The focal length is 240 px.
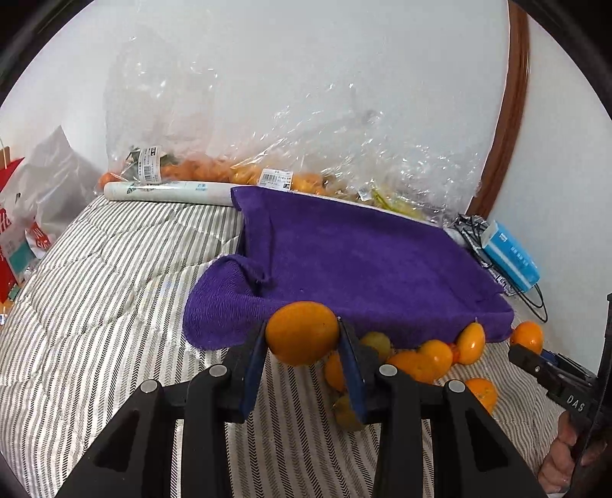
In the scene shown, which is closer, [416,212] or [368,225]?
[368,225]

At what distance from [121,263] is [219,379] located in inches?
8.06

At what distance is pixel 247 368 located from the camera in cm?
7.8

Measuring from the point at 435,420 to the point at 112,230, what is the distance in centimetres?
34.5

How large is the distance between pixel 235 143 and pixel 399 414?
1.446 feet

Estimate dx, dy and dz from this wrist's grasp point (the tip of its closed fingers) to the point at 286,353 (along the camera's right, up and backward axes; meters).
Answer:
(-0.007, -0.005, 0.028)

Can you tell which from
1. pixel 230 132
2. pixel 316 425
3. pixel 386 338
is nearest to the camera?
pixel 316 425

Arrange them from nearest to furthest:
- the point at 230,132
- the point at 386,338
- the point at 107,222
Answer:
the point at 386,338
the point at 107,222
the point at 230,132

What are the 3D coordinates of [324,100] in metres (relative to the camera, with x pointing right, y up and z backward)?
(0.040, 0.296, -0.347)

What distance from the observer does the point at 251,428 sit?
0.115 m

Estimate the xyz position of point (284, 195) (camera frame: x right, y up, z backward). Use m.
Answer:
(-0.024, 0.094, -0.304)

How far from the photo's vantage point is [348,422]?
0.386ft

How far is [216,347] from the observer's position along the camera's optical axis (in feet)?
0.497

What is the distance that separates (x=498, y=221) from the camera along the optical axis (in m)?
0.534

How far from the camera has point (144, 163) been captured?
0.251 m

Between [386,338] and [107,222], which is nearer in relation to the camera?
[386,338]

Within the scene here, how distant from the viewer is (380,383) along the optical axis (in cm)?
7.0

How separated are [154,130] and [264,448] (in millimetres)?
369

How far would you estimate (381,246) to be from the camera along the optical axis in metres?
0.319

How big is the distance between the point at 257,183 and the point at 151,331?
0.950 ft

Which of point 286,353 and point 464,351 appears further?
point 464,351

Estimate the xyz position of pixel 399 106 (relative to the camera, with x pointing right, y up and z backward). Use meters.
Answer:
(0.214, 0.351, -0.400)

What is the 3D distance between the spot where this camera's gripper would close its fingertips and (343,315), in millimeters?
41

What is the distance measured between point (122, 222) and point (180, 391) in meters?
0.277

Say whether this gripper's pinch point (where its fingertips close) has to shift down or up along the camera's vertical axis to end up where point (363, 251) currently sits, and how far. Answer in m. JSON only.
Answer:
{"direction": "up", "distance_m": 0.053}

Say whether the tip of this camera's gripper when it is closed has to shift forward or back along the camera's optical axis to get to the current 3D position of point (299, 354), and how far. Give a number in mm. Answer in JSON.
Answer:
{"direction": "back", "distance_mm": 29}

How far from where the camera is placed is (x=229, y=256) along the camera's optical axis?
0.559 feet
